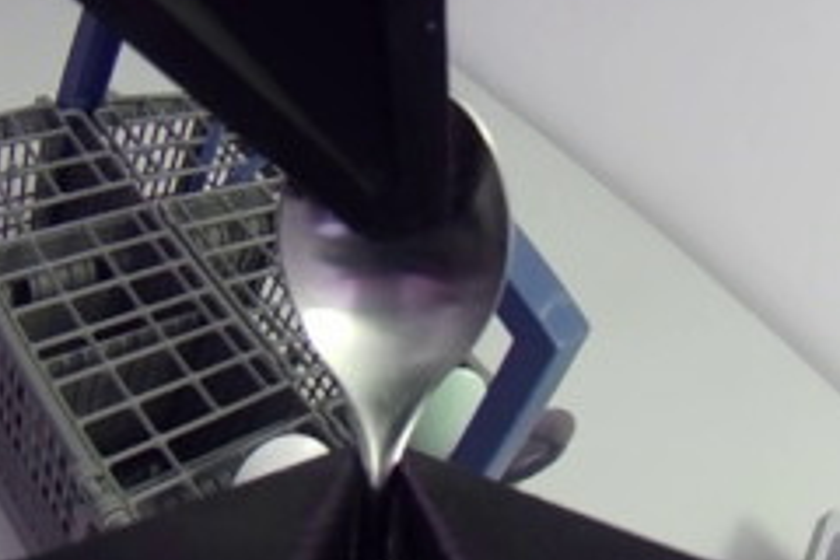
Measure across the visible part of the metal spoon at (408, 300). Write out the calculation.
True span ≈ 2.5 cm
Edge pixels: (313, 342), (505, 258)
Apparent span = √((505 - 313)² + (342 - 258)²) = 210 px
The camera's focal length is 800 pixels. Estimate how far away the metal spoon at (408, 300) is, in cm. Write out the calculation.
Depth = focal length × true span / apparent span = 800 × 2.5 / 210 = 9.5 cm
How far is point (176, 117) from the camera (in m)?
0.33
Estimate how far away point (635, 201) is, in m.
0.73
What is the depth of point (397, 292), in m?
0.10
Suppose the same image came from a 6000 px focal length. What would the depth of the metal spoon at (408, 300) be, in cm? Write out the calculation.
Depth = focal length × true span / apparent span = 6000 × 2.5 / 210 = 71.4 cm
